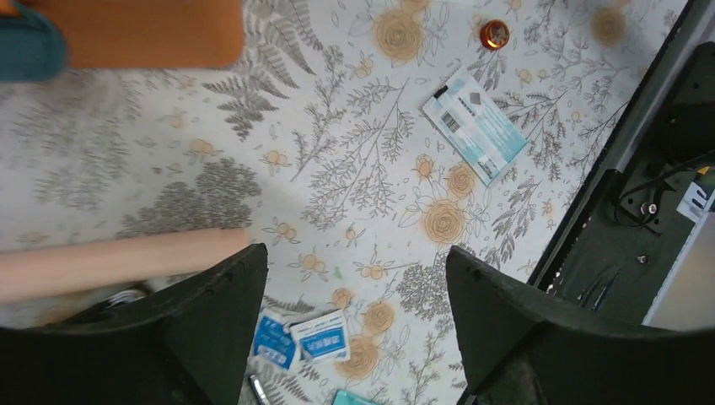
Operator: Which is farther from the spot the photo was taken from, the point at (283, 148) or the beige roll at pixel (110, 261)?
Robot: the point at (283, 148)
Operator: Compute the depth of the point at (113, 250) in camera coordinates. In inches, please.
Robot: 10.2 inches
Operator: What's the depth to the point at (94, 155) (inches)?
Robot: 11.0 inches
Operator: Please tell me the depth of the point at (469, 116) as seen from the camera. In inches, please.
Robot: 13.1 inches
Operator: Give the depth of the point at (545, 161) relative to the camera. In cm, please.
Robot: 35.5 centimeters
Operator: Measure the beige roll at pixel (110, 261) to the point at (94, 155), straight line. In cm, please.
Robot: 8.7 centimeters
